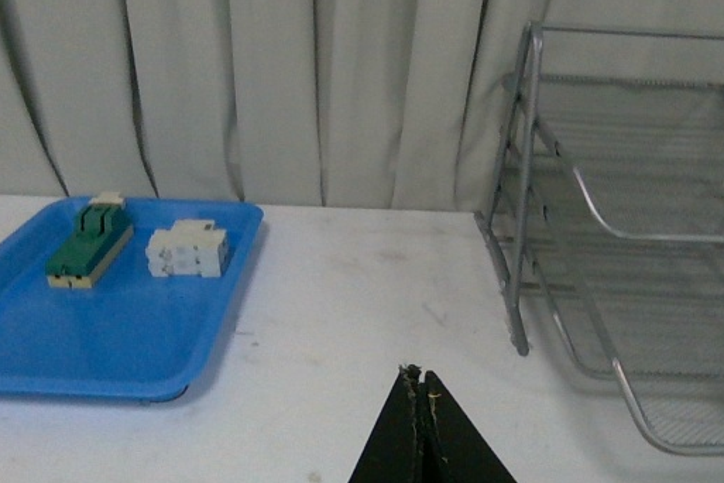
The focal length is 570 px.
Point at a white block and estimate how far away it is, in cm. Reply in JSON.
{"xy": [186, 250], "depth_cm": 57.9}
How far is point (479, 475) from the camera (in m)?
0.07
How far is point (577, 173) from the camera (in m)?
0.40
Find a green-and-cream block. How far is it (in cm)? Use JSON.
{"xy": [88, 247], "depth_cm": 58.0}
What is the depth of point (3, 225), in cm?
67.2
